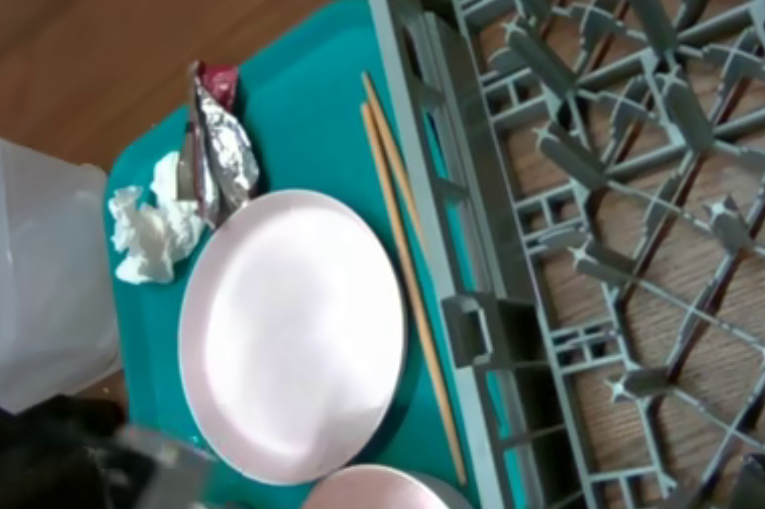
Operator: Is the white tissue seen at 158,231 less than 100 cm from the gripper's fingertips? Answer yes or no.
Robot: Yes.
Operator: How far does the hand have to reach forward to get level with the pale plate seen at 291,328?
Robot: Approx. 30.5 cm.
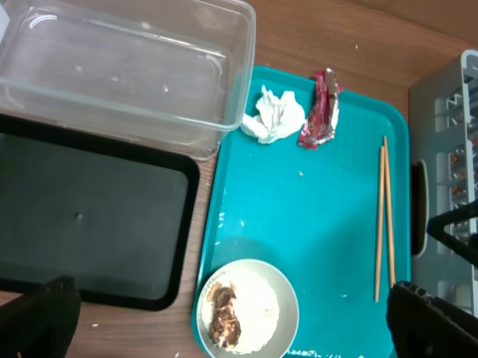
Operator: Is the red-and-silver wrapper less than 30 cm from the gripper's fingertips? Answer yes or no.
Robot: No.
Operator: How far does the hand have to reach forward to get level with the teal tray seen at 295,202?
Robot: Approx. 33.4 cm.
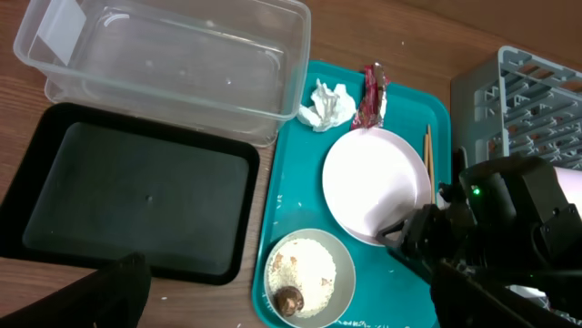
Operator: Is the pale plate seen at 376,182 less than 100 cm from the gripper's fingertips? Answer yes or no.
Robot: Yes.
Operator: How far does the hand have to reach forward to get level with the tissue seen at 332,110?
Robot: Approx. 37.8 cm.
